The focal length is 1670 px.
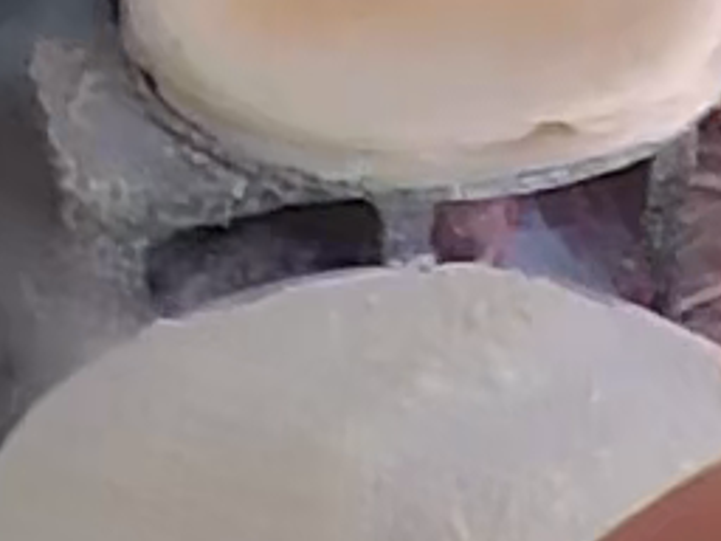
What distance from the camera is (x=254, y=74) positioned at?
3.370 ft

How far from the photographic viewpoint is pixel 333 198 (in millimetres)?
1007

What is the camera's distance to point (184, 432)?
706mm

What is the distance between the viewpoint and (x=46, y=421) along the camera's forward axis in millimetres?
697

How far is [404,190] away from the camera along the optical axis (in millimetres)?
982

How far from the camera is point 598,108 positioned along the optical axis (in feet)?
3.157

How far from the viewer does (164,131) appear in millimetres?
1043

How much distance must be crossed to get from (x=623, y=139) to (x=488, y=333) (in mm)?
243

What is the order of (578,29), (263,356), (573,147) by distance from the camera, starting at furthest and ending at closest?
(578,29) > (573,147) > (263,356)

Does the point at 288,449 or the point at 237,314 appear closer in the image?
the point at 288,449

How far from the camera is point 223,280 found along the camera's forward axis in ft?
3.499

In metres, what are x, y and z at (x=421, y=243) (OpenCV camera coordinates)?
(0.040, -0.018, 1.105)

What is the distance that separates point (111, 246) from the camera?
3.328 feet

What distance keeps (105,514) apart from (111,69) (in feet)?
1.576

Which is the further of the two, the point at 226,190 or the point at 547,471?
the point at 226,190

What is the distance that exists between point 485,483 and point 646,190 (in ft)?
1.442

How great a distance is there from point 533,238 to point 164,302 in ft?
0.819

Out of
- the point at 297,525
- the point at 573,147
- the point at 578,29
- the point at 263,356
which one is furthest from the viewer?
the point at 578,29

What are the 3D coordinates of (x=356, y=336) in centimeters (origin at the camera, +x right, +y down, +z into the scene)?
(-0.2, 3.1, 77.5)

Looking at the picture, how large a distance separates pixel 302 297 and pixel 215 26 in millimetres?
349

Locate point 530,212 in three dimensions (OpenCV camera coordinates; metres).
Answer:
(0.113, -0.038, 1.097)

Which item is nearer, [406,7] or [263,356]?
[263,356]
